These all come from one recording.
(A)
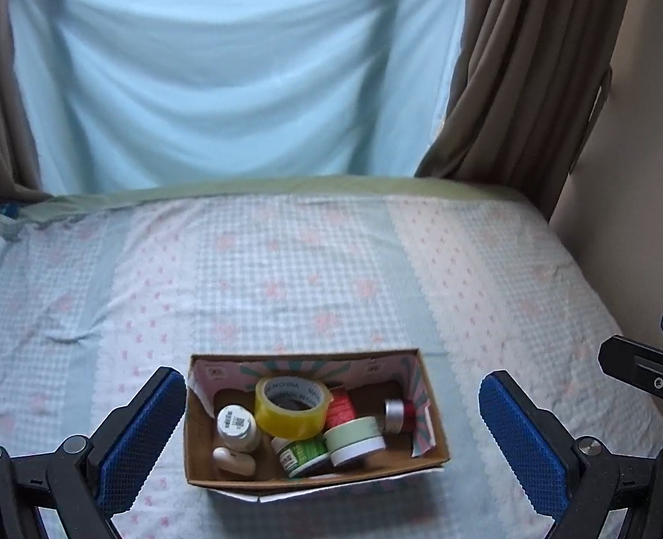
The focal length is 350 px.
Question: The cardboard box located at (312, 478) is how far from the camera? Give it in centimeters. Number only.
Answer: 36.3

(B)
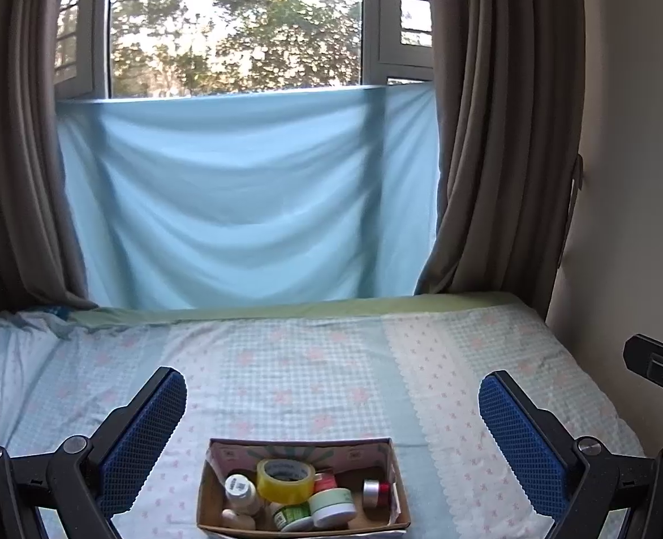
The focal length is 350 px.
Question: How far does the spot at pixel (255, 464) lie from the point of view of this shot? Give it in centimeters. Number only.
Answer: 54.8

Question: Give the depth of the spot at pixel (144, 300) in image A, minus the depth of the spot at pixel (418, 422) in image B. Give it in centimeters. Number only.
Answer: -9.3

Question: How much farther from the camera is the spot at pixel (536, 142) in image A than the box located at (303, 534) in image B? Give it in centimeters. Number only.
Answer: 52.0

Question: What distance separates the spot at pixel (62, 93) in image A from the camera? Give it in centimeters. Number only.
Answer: 69.5

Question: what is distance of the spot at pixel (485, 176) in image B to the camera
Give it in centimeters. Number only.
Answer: 88.0

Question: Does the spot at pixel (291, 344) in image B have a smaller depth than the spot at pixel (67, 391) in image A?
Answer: no

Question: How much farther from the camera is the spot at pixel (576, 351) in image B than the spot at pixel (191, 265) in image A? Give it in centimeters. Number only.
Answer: 30.4

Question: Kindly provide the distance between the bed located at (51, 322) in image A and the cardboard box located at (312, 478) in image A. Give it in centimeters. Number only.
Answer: 55.4

